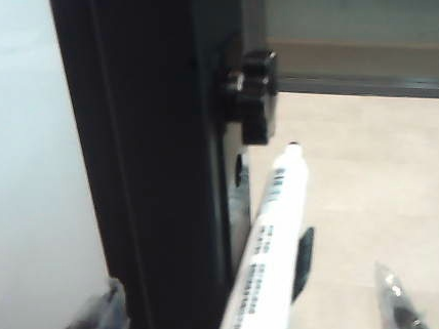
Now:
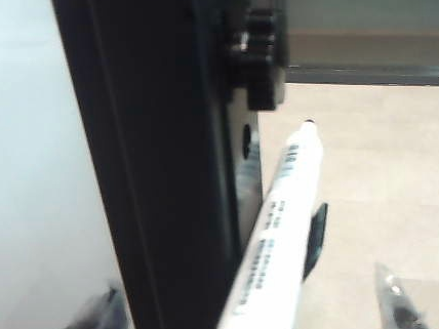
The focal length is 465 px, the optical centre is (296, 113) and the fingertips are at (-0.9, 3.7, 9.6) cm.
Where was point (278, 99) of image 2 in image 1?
[270, 133]
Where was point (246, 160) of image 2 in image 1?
[238, 187]
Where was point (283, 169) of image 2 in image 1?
[271, 193]
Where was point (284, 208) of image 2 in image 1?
[273, 233]
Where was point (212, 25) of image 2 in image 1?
[212, 68]
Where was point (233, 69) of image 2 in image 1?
[229, 105]
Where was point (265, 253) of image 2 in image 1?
[257, 278]
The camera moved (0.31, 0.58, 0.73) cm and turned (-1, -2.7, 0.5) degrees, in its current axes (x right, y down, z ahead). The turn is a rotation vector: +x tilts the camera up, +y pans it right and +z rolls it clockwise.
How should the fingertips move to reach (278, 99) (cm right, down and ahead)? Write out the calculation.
In image 1: (270, 133)
Lens distortion: small
Without the rotation = (270, 133) rotated by (1, 2.7, -0.5) degrees = (292, 125)
Shift in y = 125 - 99 = 26 px
Pixels from centre = 125 - 113 = 12 px
Depth = (focal length · move down - pixels from centre · move ahead) / shift = (465 · 0.58 - 12 · 0.73) / 26 = (269.7 - 8.76) / 26 = 260.94 / 26 = 10.0 cm
Right of the camera = (x - centre x) · depth / focal length = (278 - 296) · 10.0 / 465 = -0.4 cm
Down from the camera = (y - centre y) · depth / focal length = (99 - 113) · 10.0 / 465 = -0.3 cm
Offset = (right, down, depth) - fingertips = (-0.4, -0.3, 10.0) - (-0.9, 3.7, 9.6) = (0.5, -4.0, 0.4) cm
Is that point where the fingertips would close? no
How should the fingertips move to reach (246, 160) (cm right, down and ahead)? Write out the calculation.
In image 1: (238, 187)
Lens distortion: small
Without the rotation = (238, 187) rotated by (1, 2.7, -0.5) degrees = (261, 179)
Shift in y = 179 - 160 = 19 px
Pixels from centre = 179 - 113 = 66 px
Depth = (focal length · move down - pixels from centre · move ahead) / shift = (465 · 0.58 - 66 · 0.73) / 19 = (269.7 - 48.18) / 19 = 221.52 / 19 = 11.7 cm
Right of the camera = (x - centre x) · depth / focal length = (246 - 296) · 11.7 / 465 = -1.3 cm
Down from the camera = (y - centre y) · depth / focal length = (160 - 113) · 11.7 / 465 = 1.2 cm
Offset = (right, down, depth) - fingertips = (-1.3, 1.2, 11.7) - (-0.9, 3.7, 9.6) = (-0.4, -2.5, 2.1) cm
Is that point where the fingertips would close? no
